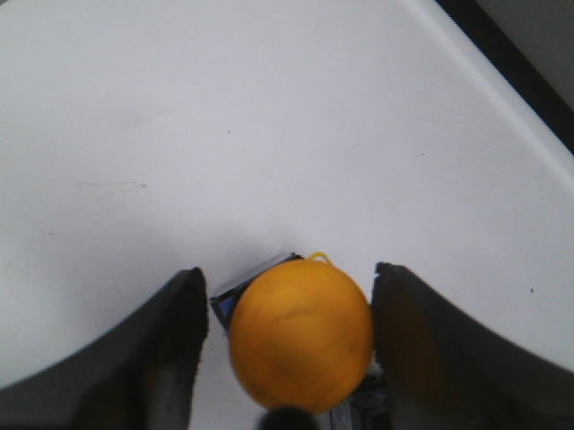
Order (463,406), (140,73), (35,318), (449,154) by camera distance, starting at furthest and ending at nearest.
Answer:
(449,154) → (140,73) → (35,318) → (463,406)

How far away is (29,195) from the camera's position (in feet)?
0.549

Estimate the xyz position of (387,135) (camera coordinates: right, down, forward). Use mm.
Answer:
(48, -28, 210)

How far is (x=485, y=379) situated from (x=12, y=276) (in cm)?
16.1

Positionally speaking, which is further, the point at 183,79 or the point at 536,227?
the point at 536,227

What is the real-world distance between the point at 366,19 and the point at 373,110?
0.152 ft

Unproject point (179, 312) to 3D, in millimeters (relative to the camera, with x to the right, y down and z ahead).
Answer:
(-25, 27, 101)

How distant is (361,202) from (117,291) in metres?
0.110

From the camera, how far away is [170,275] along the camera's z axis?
17.5cm

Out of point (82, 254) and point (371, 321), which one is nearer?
point (371, 321)

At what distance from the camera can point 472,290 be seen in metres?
0.209

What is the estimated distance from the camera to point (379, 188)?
0.205 m

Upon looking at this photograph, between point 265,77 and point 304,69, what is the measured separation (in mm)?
20

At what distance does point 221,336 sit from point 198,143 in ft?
0.262

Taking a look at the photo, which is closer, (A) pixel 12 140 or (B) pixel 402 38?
(A) pixel 12 140

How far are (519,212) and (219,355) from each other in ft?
0.528

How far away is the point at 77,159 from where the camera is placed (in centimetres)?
17.4

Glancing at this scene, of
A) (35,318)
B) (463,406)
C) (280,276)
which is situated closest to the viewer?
(463,406)

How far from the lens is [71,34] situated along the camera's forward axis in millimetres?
180

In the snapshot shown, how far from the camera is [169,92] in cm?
18.7

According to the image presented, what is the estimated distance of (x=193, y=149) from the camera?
186 mm

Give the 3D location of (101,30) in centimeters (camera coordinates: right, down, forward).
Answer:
(-7.7, -6.9, 18.4)

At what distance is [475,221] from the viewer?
21.5cm
